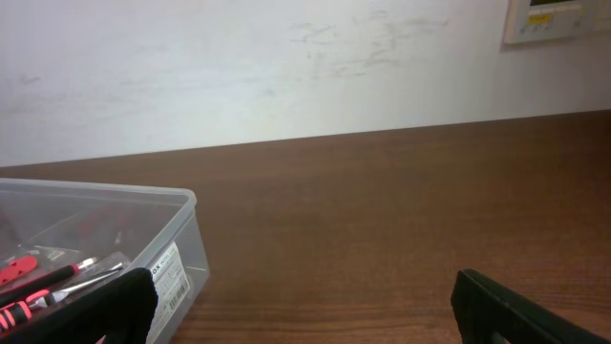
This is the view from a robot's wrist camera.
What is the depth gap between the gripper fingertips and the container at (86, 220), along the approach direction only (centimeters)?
22.2
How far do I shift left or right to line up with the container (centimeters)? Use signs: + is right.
-24.8
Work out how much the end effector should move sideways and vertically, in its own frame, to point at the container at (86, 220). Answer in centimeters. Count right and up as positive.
[-24.8, -12.6]
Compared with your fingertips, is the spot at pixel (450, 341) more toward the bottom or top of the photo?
bottom
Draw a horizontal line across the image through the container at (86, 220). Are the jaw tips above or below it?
below
